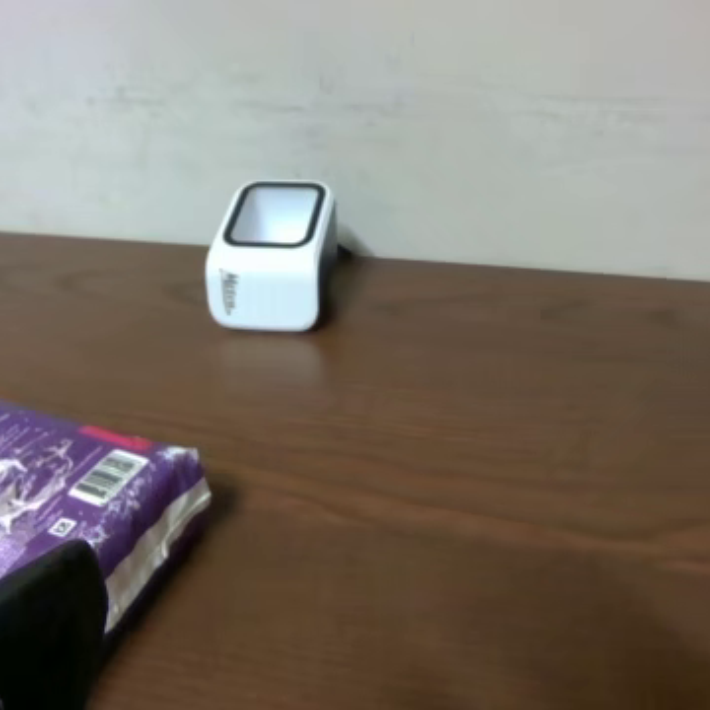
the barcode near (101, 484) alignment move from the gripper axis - Left: 13.1 cm / down: 9.2 cm
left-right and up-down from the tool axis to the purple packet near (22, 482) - Left: 16.2 cm / down: 8.9 cm
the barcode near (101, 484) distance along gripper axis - 15.0 cm
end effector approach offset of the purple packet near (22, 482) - 14.6 cm
